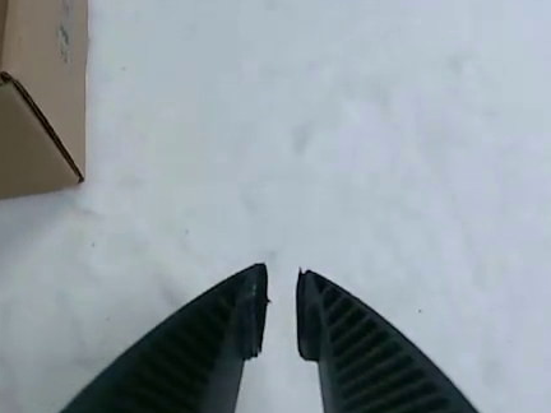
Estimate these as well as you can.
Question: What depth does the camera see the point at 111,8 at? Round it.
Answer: Maybe 10 inches.

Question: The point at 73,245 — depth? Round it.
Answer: 8 inches or so.

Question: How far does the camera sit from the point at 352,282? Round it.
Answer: That's 7 inches.

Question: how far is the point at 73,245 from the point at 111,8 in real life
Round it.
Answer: They're about 4 inches apart.

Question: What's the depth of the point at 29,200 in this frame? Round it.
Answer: Somewhere near 8 inches.

